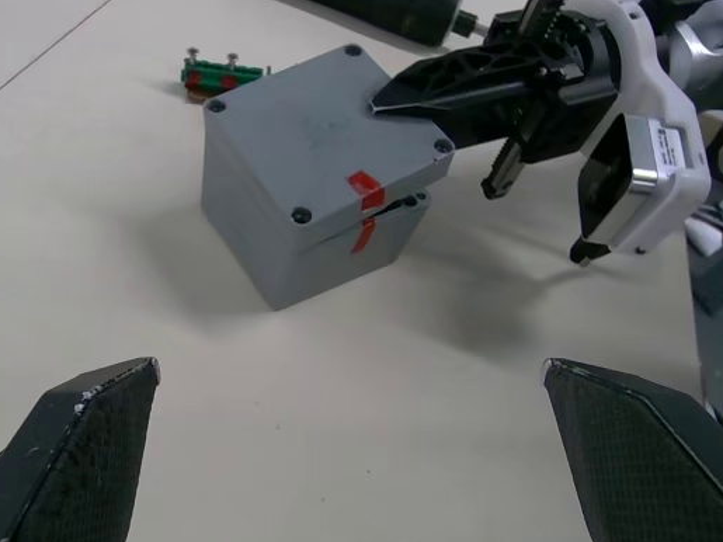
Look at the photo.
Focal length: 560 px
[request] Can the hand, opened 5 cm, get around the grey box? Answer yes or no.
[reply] No.
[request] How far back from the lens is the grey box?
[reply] 21.3 cm.
